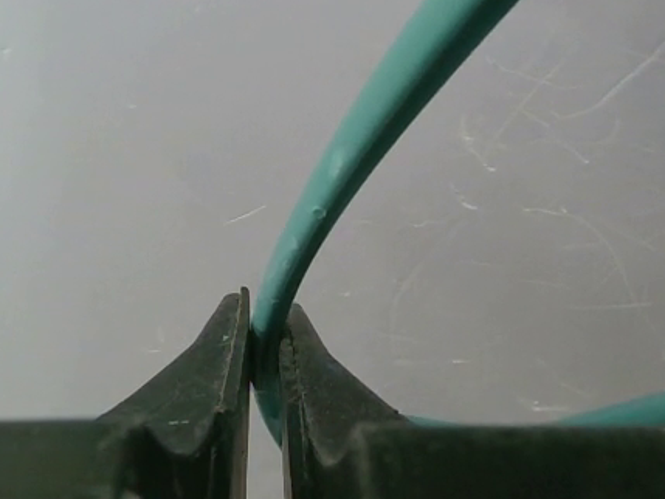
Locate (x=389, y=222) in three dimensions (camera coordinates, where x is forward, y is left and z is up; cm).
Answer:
(28.7, -2.6, 1.3)

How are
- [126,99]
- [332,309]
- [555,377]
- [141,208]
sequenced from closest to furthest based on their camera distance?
[126,99], [141,208], [332,309], [555,377]

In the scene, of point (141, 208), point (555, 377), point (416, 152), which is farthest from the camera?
point (555, 377)

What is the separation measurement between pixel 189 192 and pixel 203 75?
0.050 metres

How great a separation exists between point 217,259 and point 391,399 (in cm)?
12.8

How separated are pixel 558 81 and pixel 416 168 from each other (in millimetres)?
75

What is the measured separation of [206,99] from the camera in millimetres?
241

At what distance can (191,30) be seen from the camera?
22.8 centimetres

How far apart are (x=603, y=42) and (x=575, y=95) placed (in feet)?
0.081

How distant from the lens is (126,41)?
223 mm

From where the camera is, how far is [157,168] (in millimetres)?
247

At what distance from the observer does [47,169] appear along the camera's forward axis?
0.771ft

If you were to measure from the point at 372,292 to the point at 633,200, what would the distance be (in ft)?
0.463

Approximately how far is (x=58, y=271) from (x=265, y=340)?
0.560ft

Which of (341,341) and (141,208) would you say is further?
(341,341)

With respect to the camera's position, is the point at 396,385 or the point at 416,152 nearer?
the point at 416,152

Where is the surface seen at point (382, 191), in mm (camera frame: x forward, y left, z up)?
(279, -22, 26)

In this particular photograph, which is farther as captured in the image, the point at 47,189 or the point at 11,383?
the point at 11,383

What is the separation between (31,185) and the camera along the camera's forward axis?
236 millimetres

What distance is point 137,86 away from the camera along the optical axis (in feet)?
0.758

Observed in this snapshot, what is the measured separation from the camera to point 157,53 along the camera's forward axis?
228 millimetres

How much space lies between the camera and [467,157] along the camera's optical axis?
283 mm

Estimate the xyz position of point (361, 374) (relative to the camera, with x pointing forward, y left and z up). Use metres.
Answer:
(0.320, -0.015, -0.064)
